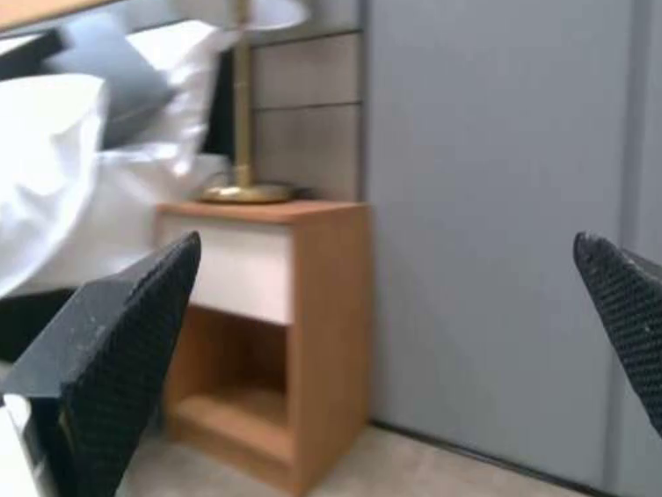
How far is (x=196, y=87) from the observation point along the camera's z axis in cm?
117.9

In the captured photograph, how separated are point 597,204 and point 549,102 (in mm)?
181

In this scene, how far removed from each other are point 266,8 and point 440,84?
495 millimetres

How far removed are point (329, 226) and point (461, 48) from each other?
414mm

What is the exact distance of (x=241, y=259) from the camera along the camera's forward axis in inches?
35.31

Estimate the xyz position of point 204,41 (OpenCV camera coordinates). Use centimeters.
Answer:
(-35.0, -43.1, 119.8)

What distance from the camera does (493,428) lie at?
103.6cm

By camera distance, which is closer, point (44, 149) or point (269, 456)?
point (44, 149)

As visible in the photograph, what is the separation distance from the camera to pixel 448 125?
0.970 m

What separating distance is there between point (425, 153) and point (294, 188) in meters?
0.402

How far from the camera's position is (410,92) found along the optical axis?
1.008 metres

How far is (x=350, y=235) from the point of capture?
1.026 m

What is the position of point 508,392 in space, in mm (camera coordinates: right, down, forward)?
(422, 256, 1000)

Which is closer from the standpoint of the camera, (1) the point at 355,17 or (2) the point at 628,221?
(2) the point at 628,221

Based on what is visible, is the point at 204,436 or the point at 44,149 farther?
the point at 204,436

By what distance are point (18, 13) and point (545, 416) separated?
224.1cm

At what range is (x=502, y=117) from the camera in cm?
90.3

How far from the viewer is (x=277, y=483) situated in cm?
98.1

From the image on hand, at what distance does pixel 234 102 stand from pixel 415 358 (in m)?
0.751

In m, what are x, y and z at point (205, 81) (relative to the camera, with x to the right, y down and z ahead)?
(-0.346, -0.347, 1.197)

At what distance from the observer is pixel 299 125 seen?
1.196 metres
